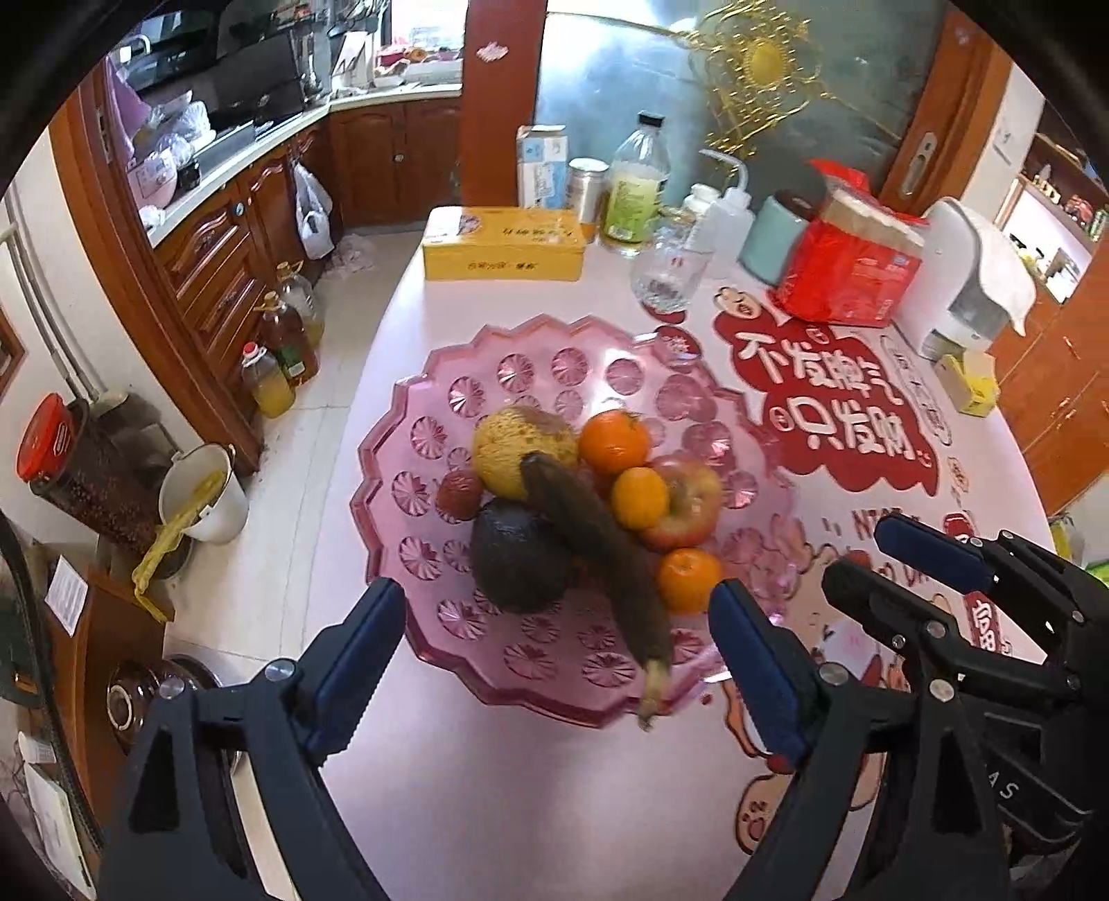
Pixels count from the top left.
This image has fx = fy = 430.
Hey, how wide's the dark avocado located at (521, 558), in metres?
0.061

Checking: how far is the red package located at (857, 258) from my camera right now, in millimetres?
397

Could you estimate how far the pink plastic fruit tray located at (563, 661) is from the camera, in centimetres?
21.4

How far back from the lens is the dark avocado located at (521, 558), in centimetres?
21.5

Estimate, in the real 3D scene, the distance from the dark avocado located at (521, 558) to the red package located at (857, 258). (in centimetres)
55.2

